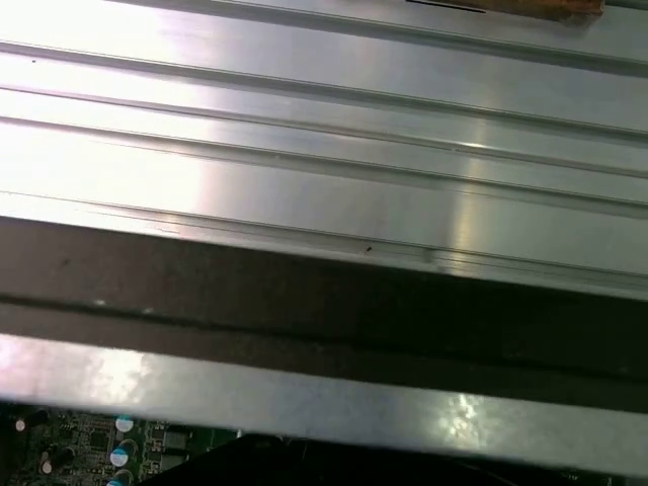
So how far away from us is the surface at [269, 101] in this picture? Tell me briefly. Along the camera's viewing axis, the surface at [269, 101] is 21.4 centimetres out.
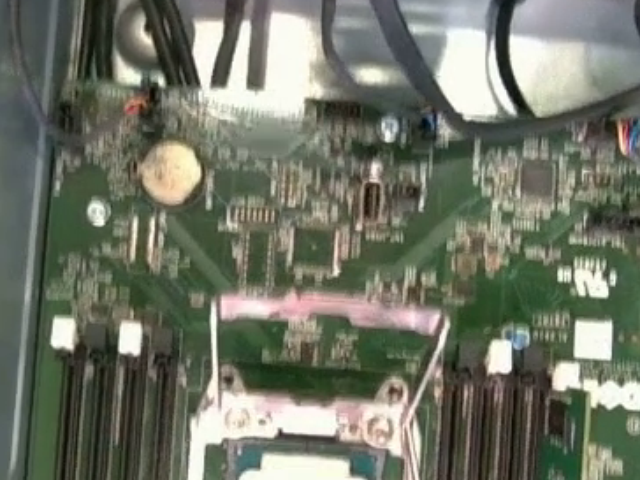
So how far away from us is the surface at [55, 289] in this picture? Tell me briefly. Along the camera's viewing axis, the surface at [55, 289] is 22.6 centimetres out.
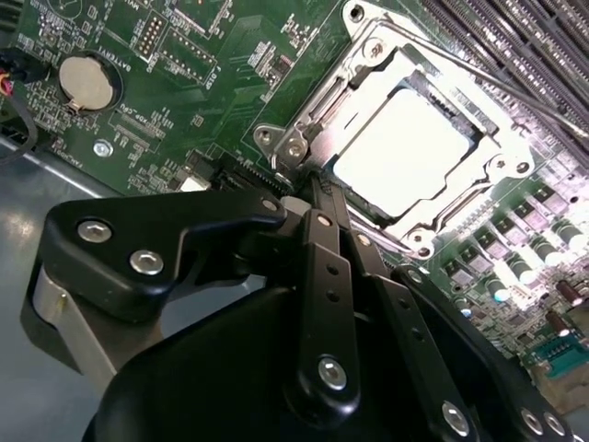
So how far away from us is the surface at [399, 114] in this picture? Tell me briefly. Along the camera's viewing axis, the surface at [399, 114] is 13.7 centimetres out.
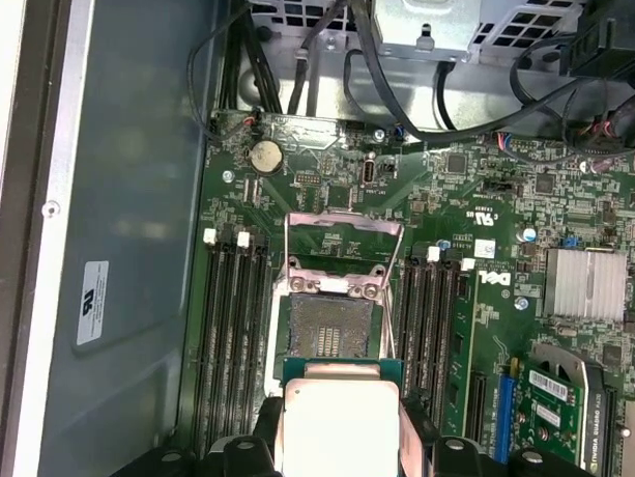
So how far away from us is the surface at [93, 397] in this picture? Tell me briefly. Along the camera's viewing axis, the surface at [93, 397] is 16.0 centimetres out.
